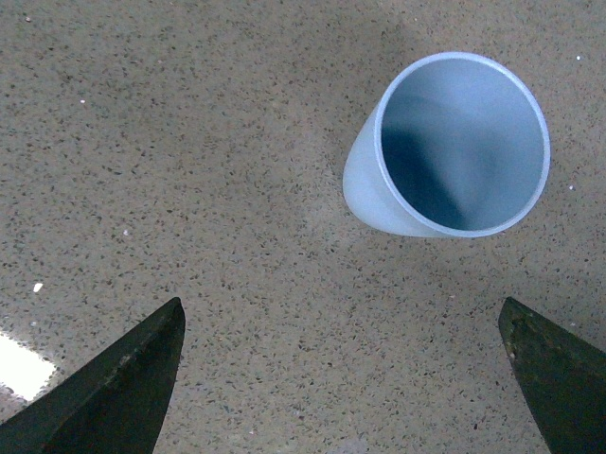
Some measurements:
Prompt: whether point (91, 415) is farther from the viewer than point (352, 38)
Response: No.

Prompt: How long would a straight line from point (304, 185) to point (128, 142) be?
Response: 11.2 centimetres.

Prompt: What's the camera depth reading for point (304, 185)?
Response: 24.5 centimetres.

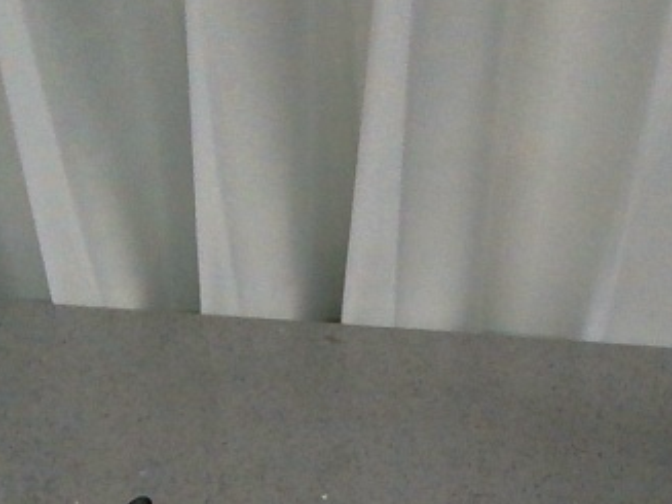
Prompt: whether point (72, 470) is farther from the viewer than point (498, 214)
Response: No.

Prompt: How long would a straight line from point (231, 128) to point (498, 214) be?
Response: 20.7 centimetres.

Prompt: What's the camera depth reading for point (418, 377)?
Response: 60.8 centimetres.

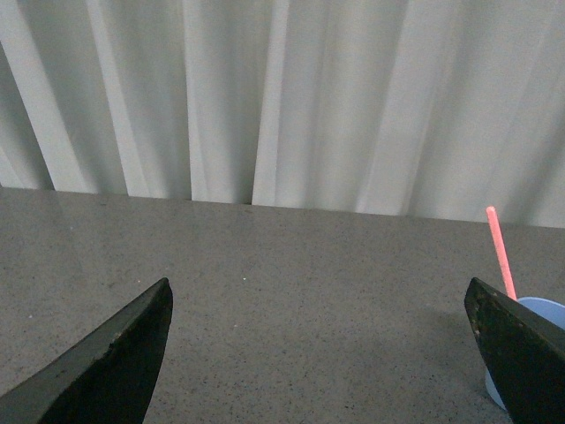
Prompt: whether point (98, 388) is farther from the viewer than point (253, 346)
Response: No.

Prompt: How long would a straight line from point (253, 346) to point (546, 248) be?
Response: 51.4 centimetres.

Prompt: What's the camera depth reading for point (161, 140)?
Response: 64.7 centimetres.

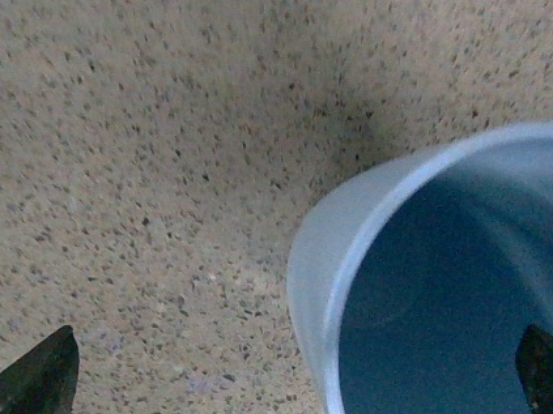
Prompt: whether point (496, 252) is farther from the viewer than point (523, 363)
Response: Yes.

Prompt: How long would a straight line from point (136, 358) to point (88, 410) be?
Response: 2.5 centimetres.

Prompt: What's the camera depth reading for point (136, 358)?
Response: 17.8 centimetres.

